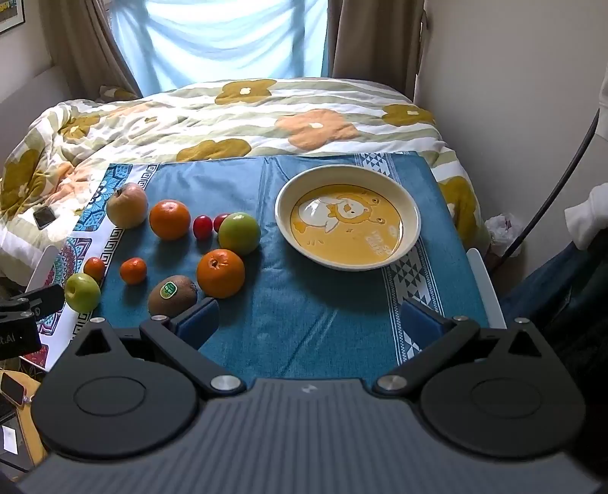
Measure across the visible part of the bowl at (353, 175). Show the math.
Physical size ≈ 20.1 cm
Opposite edges: (275, 216), (420, 219)
Size in pixels = √((420 − 275)² + (219 − 216)²) = 145 px
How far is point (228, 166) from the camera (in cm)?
50.5
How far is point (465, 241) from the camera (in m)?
0.697
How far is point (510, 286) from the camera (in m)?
0.809
